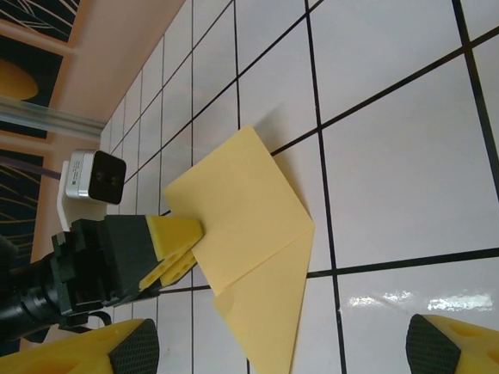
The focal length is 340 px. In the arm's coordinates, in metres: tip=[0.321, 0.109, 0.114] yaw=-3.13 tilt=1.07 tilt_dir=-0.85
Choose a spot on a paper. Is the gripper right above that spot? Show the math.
Paper: at (249, 206)
Going straight down, the gripper lands at: (455, 318)
Gap right in the image ~ -0.130 m
Gap up in the image ~ 0.080 m
Image right, in the arm's axes = (cos(yaw), sin(yaw)) = (cos(-3.13), sin(-3.13)) = (-1.000, -0.012)
Image up, in the arm's axes = (-sin(yaw), cos(yaw)) = (0.012, -1.000)
Move = gap right * image right + gap up * image up = -0.130 * (-1.000, -0.012) + 0.080 * (0.012, -1.000) = (0.131, -0.078) m
New position = tip + move = (0.321, 0.109) + (0.131, -0.078) = (0.452, 0.031) m
Distance to move = sqrt(0.131**2 + (-0.078)**2) = 0.152 m
Lined up (within 0.02 m)? 0.152 >= 0.02, so no
